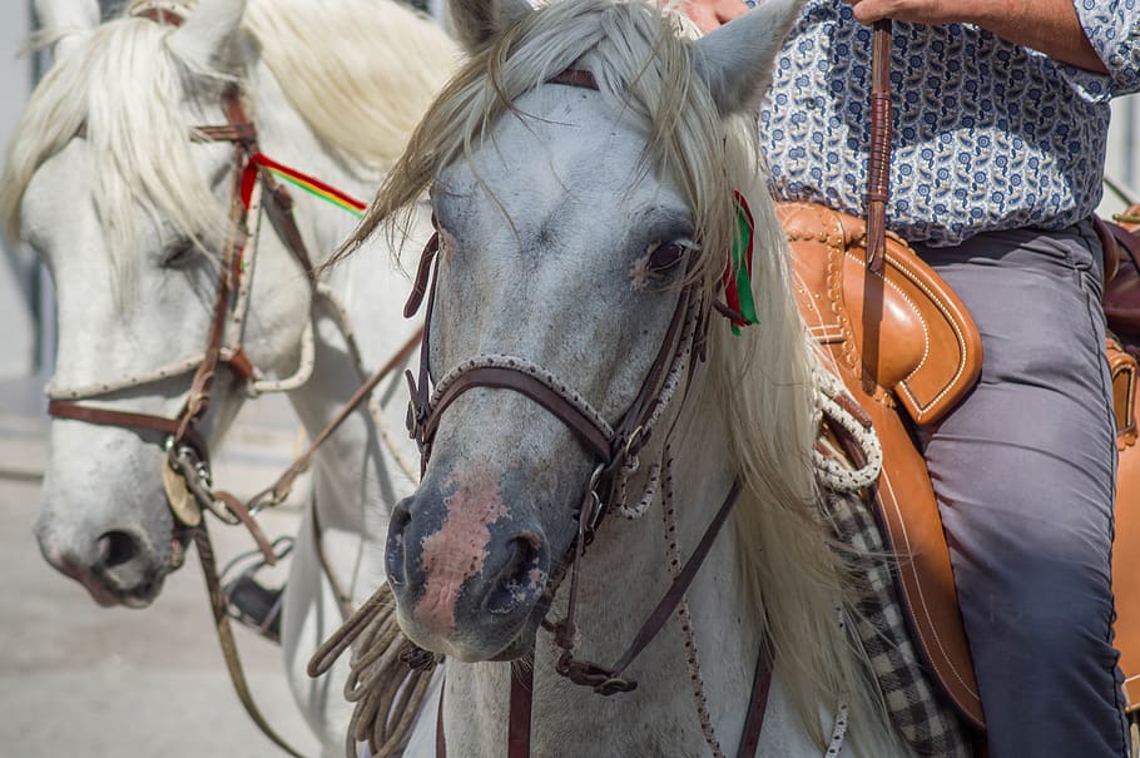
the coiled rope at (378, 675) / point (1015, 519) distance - 71 centimeters
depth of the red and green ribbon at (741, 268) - 175 centimeters
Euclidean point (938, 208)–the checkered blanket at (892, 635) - 47 centimeters
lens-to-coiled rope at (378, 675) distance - 211 centimeters
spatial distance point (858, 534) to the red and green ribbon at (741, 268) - 35 centimeters
